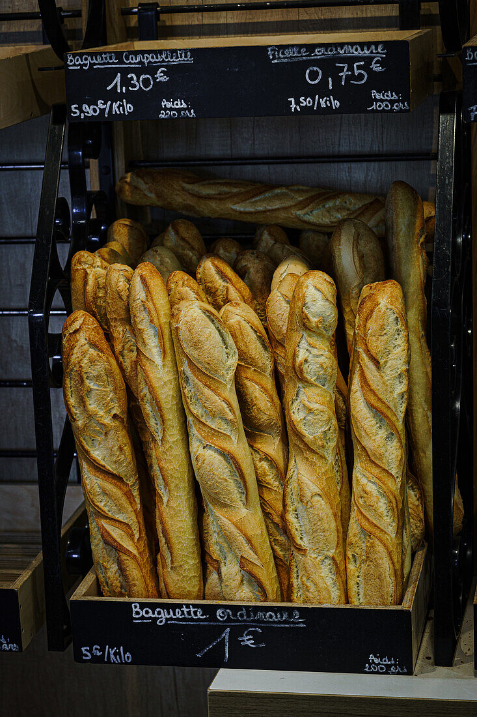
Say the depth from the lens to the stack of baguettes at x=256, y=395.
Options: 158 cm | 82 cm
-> 158 cm
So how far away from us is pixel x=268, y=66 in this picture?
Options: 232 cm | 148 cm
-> 148 cm
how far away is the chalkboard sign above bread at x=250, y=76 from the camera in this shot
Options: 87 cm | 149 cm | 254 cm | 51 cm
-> 149 cm
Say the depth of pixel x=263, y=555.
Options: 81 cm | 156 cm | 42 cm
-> 156 cm
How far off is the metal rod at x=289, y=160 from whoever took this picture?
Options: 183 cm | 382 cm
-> 183 cm
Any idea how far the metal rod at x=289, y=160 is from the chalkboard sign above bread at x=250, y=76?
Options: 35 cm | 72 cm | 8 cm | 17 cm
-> 35 cm
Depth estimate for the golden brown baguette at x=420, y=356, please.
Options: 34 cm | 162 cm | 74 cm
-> 162 cm
